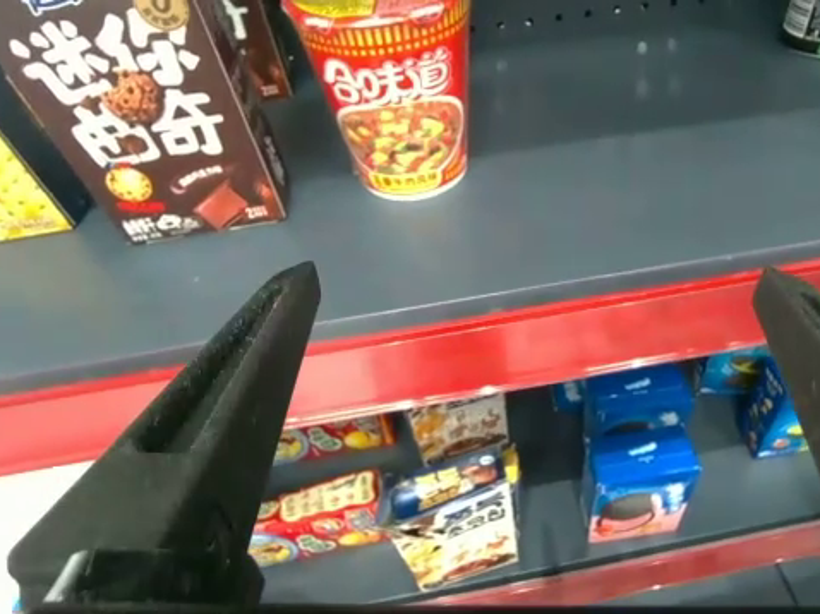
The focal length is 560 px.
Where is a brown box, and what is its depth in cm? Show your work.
Position in the image: (132, 112)
Endpoints: (61, 150), (230, 29)
Size in the image = √((230 − 61)² + (150 − 29)²) = 208 px
Actual size ≈ 10.0 cm
Distance = focal length × actual size / size in the image = 560 × 10.0 / 208 = 26.9 cm
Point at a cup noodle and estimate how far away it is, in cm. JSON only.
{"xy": [393, 95], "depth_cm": 27.0}
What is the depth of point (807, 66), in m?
0.403
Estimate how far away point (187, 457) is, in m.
0.075
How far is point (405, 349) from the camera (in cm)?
25.7
